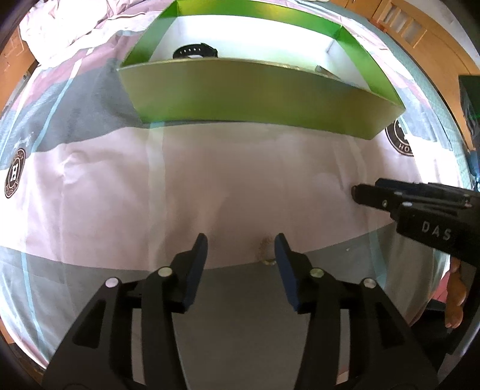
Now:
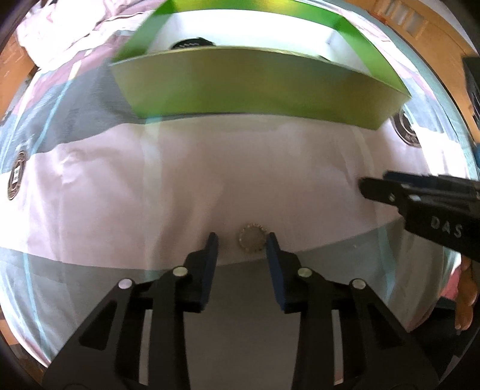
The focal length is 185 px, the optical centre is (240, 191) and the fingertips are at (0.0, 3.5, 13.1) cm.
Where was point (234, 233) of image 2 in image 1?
[237, 237]
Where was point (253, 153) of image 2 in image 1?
[255, 161]
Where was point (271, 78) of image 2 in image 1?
[274, 91]
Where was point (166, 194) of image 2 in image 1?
[170, 199]
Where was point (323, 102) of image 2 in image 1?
[321, 113]
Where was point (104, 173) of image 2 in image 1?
[107, 176]
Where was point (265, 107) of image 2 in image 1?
[266, 117]
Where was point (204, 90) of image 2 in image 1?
[209, 99]
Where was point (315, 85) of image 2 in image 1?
[315, 99]
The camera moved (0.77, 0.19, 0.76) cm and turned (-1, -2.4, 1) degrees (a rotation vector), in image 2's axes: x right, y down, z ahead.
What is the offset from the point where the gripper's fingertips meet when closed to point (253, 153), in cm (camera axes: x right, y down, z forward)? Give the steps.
Same point in image 1: (255, 161)
Lens distortion: small
Without the rotation = (255, 161) rotated by (1, 2.4, -1) degrees = (262, 157)
Parallax in x = 262 - 253 = 9 px, too small to triangulate
Depth ≈ 14.7 cm
Right of the camera = (x - centre x) × depth / focal length = (253 - 240) × 14.7 / 185 = 1.0 cm
Down from the camera = (y - centre y) × depth / focal length = (153 - 191) × 14.7 / 185 = -3.0 cm
Offset = (right, down, depth) - fingertips = (1.0, -3.0, 14.7) - (0.0, 3.5, 13.1) = (1.0, -6.5, 1.6) cm
Between the fingers? no
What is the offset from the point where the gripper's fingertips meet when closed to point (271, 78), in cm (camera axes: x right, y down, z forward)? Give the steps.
Same point in image 1: (274, 91)
Lens distortion: large, but it has little effect on this depth
Without the rotation = (274, 91) rotated by (1, 2.4, -1) degrees = (281, 85)
Parallax in x = 281 - 271 = 10 px
Pixels from centre = 281 - 240 = 41 px
Depth = (focal length × move right - pixels from centre × move ahead) / parallax = (185 × 0.77 - 41 × 0.76) / 10 = (142.45 - 31.16) / 10 = 111.29 / 10 = 11.1 cm
Right of the camera ≈ 2.2 cm
Down from the camera ≈ -7.9 cm
Offset = (right, down, depth) - fingertips = (2.2, -7.9, 11.1) - (0.0, 3.5, 13.1) = (2.2, -11.4, -2.0) cm
Between the fingers? no
